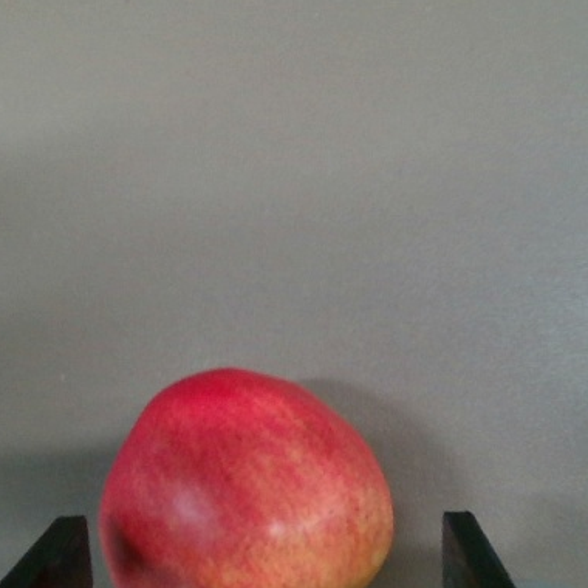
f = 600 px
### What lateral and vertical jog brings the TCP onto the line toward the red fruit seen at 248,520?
left: 0.003m, up: 0.015m

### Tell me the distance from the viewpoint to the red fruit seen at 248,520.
~0.134m

